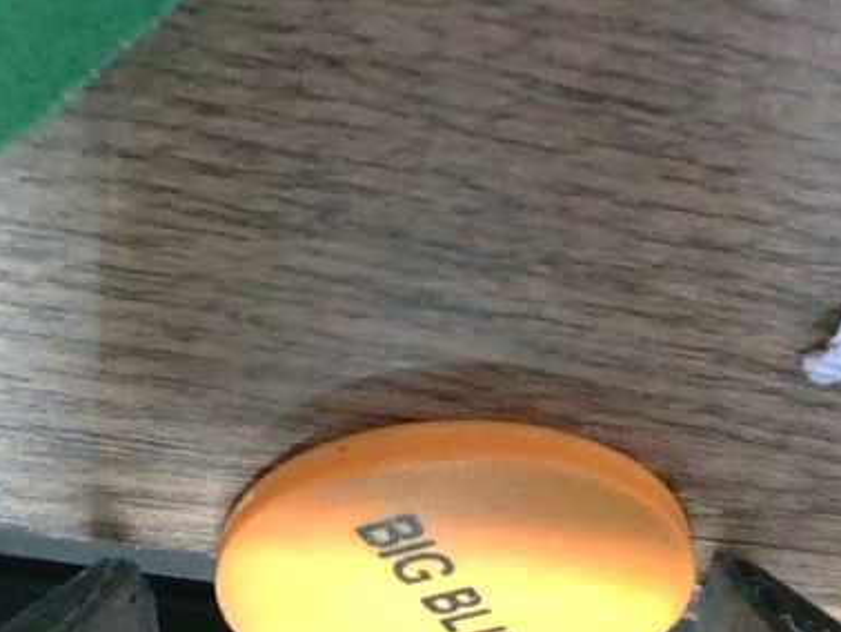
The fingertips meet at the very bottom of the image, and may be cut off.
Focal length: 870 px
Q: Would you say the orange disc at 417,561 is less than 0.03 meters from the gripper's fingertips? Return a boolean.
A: True
